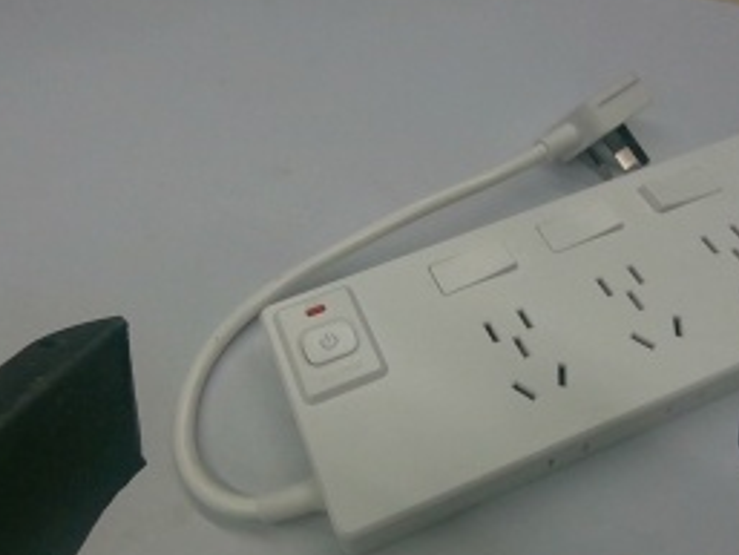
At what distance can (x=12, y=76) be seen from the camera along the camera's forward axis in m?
0.35

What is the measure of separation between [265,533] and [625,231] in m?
0.16

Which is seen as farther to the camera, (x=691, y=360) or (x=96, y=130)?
(x=96, y=130)

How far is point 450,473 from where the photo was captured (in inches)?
7.21

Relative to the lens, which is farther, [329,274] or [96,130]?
[96,130]

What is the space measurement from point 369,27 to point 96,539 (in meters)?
0.28

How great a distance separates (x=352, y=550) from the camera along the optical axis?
0.18 m

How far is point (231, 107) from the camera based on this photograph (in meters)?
0.32

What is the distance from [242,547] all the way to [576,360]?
12.3cm

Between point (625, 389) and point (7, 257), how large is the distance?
0.26 metres

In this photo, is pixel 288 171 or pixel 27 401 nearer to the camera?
pixel 27 401

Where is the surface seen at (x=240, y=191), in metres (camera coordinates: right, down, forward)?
(-0.059, -0.039, 0.287)

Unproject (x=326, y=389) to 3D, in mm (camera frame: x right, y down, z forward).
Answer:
(-14, 36, 198)

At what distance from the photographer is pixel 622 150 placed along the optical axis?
0.26 metres

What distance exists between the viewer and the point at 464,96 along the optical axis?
0.31m

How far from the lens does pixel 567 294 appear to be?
0.703 ft

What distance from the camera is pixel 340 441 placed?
191 millimetres
